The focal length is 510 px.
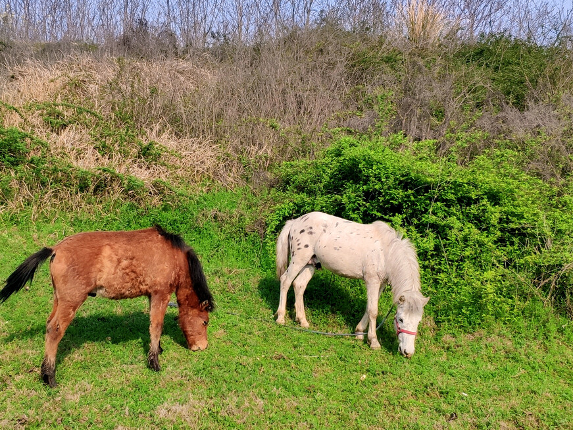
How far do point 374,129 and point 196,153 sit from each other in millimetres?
3849

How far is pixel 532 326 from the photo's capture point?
21.7 ft

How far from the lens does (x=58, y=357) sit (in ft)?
17.6

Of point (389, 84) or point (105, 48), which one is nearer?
point (389, 84)

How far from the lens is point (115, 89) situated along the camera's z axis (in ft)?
37.8

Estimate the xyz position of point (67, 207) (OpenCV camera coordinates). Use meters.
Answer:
(-3.97, -0.13, 9.16)

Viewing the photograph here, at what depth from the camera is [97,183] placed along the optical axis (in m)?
9.41

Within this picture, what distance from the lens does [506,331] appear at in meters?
6.54

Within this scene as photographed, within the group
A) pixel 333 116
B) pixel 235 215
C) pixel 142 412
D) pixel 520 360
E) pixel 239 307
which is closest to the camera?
pixel 142 412

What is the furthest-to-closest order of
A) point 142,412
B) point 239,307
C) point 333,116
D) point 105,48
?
point 105,48
point 333,116
point 239,307
point 142,412

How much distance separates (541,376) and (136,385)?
426 centimetres

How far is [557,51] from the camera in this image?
42.2ft

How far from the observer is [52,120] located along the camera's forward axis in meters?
10.4

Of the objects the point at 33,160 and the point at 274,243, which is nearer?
the point at 274,243

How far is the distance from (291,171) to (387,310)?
3.06m

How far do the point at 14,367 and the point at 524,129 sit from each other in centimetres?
987

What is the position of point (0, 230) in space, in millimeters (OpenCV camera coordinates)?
(-4814, 254, 8472)

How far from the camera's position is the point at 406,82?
493 inches

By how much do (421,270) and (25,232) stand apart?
6415 mm

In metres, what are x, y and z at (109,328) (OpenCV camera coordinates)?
(-2.15, 1.38, 6.19)

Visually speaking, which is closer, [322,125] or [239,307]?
[239,307]

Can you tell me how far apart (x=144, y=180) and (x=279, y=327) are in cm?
464

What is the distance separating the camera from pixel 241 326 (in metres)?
6.52
